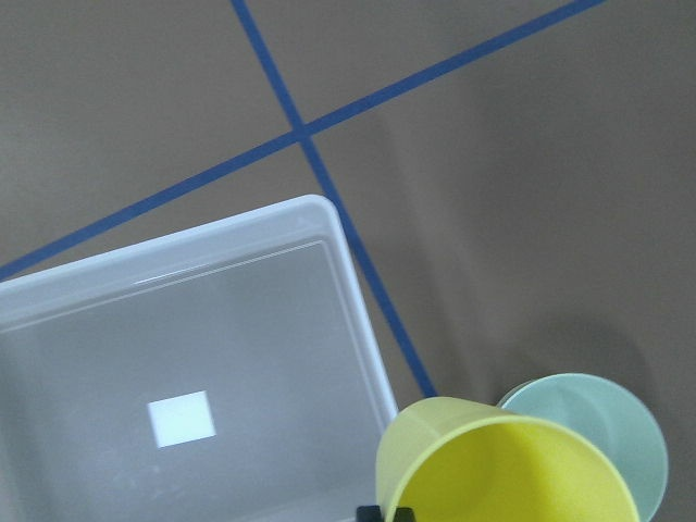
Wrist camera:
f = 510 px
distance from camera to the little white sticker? approx. 38.1 cm
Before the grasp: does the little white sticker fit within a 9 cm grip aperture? yes
